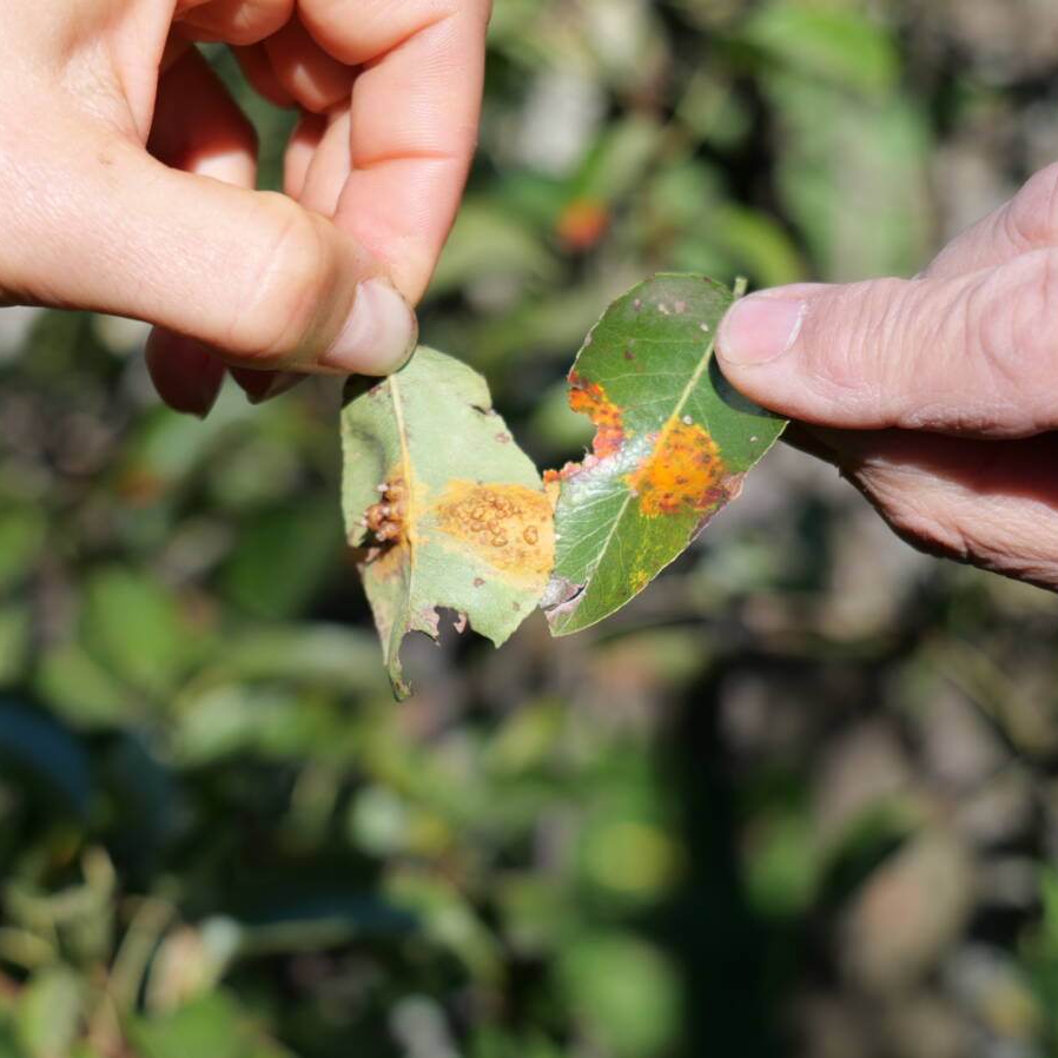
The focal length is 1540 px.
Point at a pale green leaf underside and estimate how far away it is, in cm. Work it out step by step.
Location: (441, 504)
Opposite edges: (410, 361), (485, 636)
Size in the image = sqrt((485 - 410)^2 + (636 - 361)^2) = 285 px
True size: about 3.5 cm
Depth = focal length * true size / size in the image = 1540 * 3.5 / 285 = 18.9 cm
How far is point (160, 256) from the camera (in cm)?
16.8
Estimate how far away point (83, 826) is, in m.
0.260
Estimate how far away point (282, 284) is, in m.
0.170
